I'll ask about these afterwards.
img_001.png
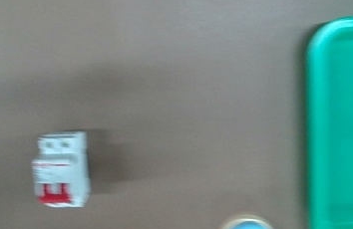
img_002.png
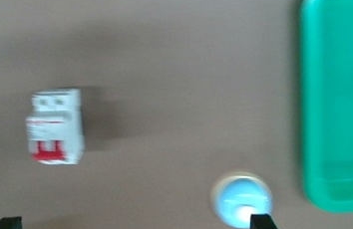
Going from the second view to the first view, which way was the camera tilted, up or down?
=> up
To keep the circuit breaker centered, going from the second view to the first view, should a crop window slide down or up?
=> down
